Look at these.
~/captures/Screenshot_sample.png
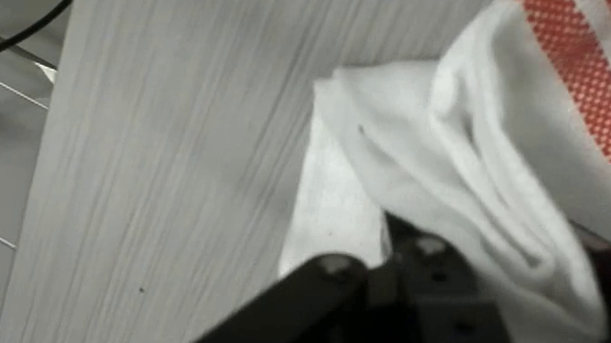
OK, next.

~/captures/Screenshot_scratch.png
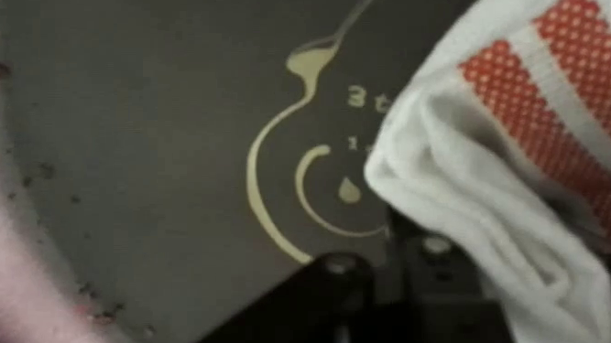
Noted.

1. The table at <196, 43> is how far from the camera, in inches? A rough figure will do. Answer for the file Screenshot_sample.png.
7
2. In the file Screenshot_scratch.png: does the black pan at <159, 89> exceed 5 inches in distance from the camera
Yep
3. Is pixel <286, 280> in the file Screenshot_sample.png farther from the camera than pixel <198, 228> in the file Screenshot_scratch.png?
Nope
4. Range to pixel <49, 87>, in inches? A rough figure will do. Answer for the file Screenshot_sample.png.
29
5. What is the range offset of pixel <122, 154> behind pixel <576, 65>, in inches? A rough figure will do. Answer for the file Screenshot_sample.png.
3
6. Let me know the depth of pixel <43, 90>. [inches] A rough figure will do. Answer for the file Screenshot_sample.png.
28
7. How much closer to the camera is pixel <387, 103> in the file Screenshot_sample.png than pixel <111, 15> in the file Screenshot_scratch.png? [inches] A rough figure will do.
1
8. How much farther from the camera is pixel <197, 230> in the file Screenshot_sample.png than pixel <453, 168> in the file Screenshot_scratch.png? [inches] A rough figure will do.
3
